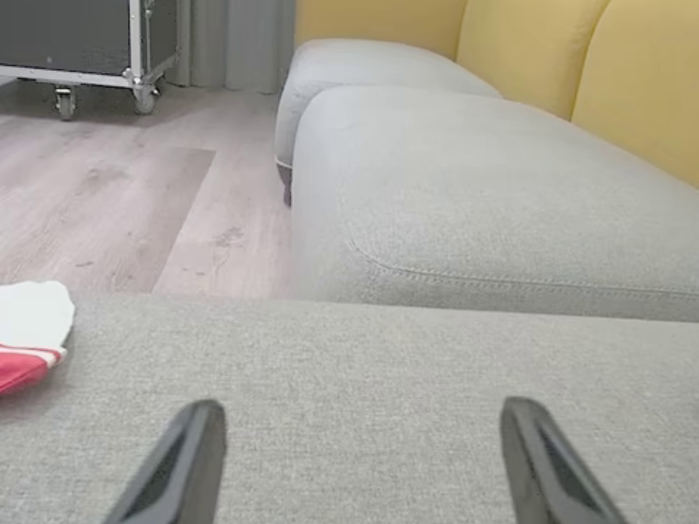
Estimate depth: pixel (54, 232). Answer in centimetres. 154.9 centimetres
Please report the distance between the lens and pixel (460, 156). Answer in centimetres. 93.4 centimetres
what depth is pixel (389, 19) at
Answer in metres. 2.790 metres
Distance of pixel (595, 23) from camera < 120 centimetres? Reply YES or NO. NO
